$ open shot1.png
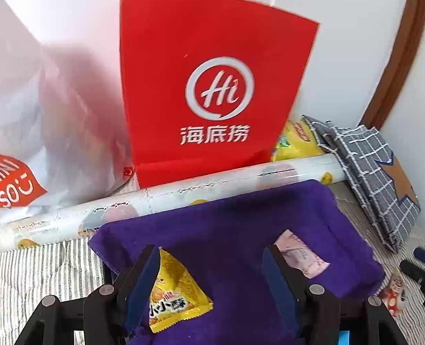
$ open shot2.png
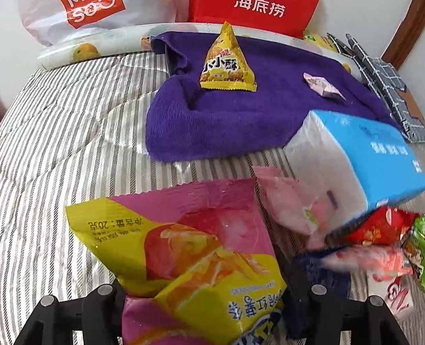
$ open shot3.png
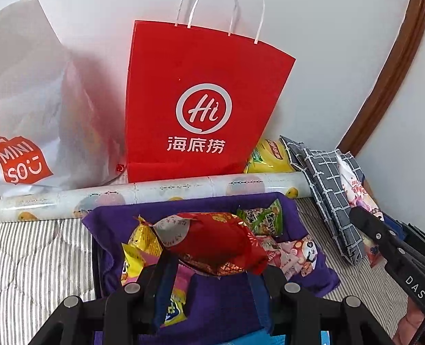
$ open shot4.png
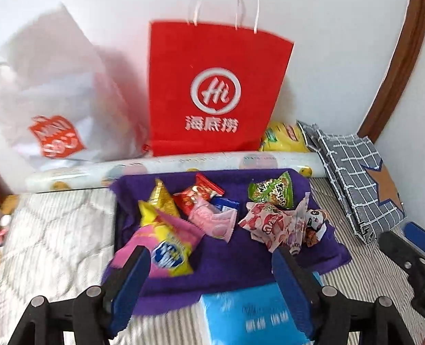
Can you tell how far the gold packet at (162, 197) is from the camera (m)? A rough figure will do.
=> Roughly 0.28 m.
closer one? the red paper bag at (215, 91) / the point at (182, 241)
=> The point at (182, 241).
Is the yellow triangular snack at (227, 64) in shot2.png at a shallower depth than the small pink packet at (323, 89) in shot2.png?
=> Yes.
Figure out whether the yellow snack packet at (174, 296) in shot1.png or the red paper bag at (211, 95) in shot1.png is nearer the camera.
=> The yellow snack packet.
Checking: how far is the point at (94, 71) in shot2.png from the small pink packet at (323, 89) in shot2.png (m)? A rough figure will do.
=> Roughly 0.33 m.
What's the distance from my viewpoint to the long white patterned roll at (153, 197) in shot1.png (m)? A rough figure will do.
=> Roughly 0.25 m.
